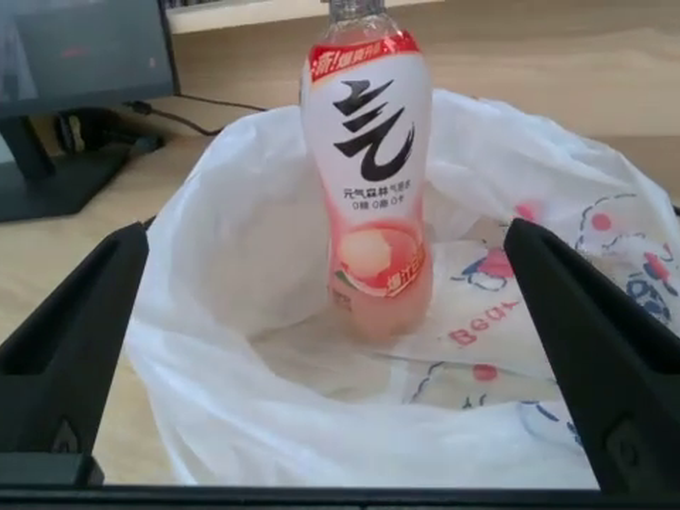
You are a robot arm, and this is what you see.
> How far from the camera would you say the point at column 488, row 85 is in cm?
53.0 centimetres
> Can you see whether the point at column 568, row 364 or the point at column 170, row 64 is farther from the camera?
the point at column 170, row 64
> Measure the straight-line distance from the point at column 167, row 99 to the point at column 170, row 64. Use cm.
18.1 centimetres
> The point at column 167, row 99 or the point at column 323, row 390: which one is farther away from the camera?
the point at column 167, row 99
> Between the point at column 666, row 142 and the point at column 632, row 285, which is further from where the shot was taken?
the point at column 666, row 142
